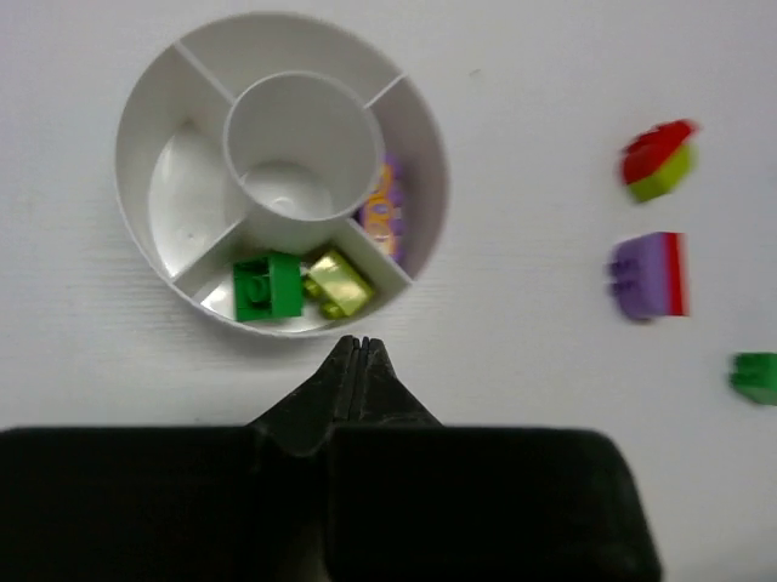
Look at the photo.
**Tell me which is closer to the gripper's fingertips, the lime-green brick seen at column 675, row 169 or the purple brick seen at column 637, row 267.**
the purple brick

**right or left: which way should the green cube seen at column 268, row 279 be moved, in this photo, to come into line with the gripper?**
right

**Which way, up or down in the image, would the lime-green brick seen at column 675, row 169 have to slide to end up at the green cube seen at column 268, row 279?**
down

